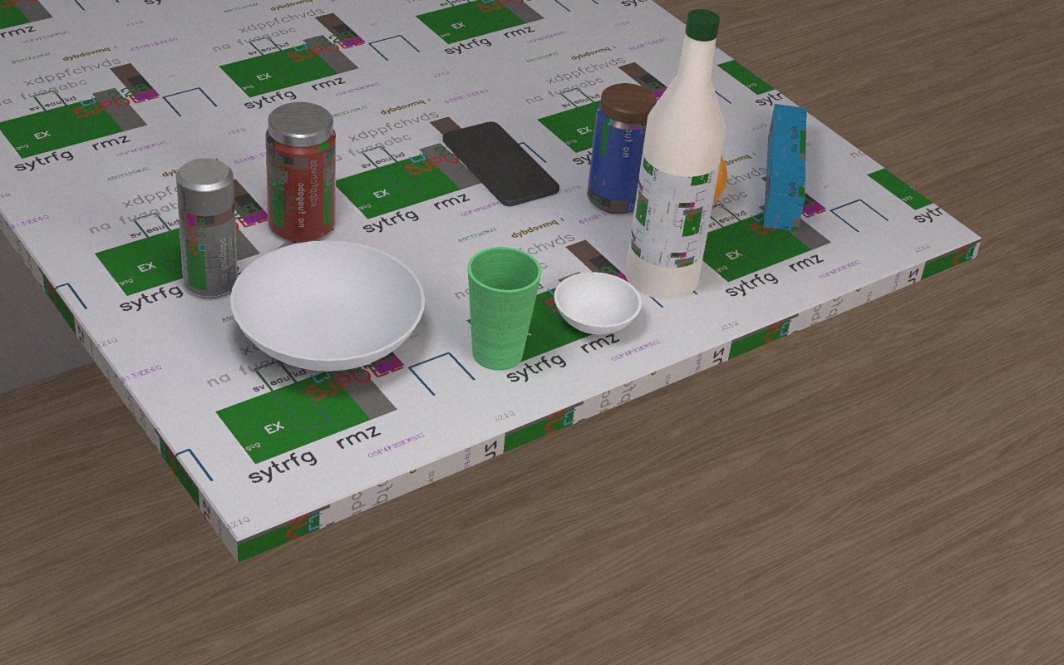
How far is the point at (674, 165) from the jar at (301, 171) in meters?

0.37 m

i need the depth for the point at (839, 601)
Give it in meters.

2.32 m

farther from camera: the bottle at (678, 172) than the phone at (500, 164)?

no

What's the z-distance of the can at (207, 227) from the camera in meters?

1.58 m

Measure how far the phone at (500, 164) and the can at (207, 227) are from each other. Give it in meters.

0.39 m

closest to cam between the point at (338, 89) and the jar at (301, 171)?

the jar at (301, 171)

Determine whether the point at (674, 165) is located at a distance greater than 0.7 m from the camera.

yes

